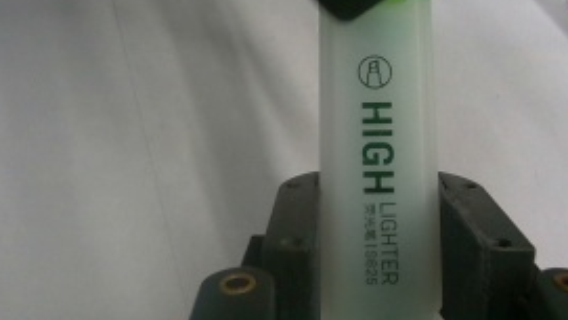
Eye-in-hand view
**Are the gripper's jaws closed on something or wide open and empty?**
Closed on something

**Let me know whether the highlighter at pixel (378,195) is farther from the camera than 12 cm. (yes/no)**
No.

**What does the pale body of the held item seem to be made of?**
Plastic, it seems

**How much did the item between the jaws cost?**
Can't tell from the photo

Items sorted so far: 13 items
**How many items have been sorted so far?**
13 items

**Is the surface at (147,130) further away from the camera than the surface at (497,61)? (yes/no)**
No.

**Tell me the distance from the camera to the surface at (223,30). Tell me briefly.**
Around 19.8 cm.

**Tell me the distance from the camera to the surface at (225,222). Tell me briefly.**
Roughly 14.7 cm from the viewpoint.

